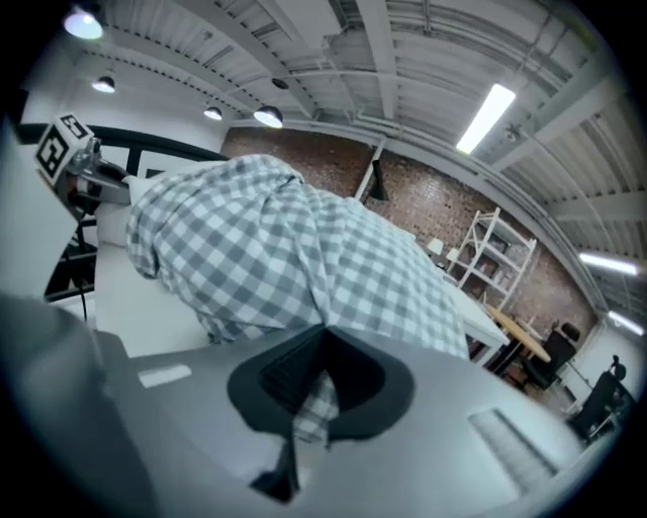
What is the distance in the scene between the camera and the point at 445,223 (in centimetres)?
228.6

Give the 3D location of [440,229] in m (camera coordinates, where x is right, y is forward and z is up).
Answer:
(2.034, 2.336, 0.415)

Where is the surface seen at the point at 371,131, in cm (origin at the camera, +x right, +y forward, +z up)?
(90.8, 250.3, 241.1)

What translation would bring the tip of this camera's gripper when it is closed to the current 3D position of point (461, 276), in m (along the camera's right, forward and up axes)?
(2.449, 2.100, -0.383)

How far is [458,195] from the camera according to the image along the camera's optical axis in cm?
212.2

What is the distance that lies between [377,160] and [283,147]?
12.532 feet

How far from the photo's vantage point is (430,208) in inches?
93.36

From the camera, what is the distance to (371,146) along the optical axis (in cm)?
263.0

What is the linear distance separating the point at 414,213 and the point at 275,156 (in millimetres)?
3665

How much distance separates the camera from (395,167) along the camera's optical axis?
8.262ft

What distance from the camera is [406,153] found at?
2368mm

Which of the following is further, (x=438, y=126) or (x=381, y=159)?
(x=381, y=159)

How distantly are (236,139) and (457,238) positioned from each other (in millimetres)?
7003

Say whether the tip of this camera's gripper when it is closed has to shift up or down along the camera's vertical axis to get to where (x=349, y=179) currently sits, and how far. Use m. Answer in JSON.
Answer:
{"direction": "up", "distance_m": 1.532}

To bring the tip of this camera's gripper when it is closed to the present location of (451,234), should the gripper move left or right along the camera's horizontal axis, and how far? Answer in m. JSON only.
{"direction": "right", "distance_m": 2.234}

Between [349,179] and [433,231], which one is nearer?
[433,231]

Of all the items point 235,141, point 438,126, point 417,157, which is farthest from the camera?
point 235,141

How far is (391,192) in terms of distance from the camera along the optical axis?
261.6 cm

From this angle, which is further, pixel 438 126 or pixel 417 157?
pixel 417 157

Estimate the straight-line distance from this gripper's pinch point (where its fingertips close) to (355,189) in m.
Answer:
3.136

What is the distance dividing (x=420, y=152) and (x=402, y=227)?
4.821 ft

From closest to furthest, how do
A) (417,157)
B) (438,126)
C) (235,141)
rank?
(438,126)
(417,157)
(235,141)

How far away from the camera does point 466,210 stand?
2.094 metres

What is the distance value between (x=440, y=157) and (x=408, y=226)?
144.8 cm

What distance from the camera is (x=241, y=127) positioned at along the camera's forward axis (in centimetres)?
412.0

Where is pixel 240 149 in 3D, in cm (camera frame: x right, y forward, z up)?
(-287.6, 417.5, 347.2)

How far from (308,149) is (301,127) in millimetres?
698
